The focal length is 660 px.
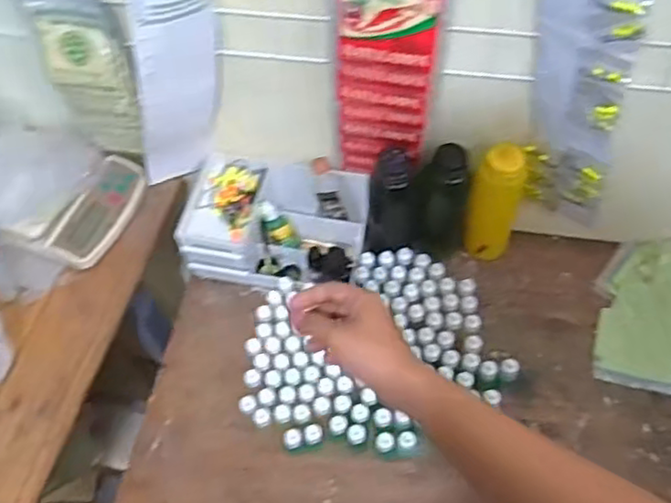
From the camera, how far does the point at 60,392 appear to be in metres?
0.741

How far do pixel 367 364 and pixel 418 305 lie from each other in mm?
295

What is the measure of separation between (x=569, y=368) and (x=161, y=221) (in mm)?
561

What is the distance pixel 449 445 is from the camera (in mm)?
500

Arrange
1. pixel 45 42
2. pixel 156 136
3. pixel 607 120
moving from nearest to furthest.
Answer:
pixel 607 120 < pixel 45 42 < pixel 156 136

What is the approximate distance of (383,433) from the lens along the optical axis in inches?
29.44

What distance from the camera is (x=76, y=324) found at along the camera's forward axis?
0.770 meters

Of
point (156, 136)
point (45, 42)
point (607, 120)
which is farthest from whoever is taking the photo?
point (156, 136)

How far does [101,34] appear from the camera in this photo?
708mm

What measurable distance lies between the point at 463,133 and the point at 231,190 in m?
0.310

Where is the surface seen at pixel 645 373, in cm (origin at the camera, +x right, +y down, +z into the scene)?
(39.0, 15.3, 82.6)

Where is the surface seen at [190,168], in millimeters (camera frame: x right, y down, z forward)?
(-193, -110, 875)

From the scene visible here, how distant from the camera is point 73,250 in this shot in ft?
2.675

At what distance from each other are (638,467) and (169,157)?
67.3cm

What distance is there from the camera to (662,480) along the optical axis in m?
0.740

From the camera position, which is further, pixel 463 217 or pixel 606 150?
pixel 463 217

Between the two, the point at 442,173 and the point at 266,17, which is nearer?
the point at 266,17

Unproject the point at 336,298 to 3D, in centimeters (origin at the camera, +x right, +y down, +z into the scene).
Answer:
(0.1, 4.3, 59.8)

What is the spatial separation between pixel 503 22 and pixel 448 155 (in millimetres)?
178

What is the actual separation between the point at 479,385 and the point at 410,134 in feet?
1.009

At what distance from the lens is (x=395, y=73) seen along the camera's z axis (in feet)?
2.211

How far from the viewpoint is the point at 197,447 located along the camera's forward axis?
0.778 metres

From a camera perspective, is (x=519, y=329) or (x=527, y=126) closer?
(x=527, y=126)
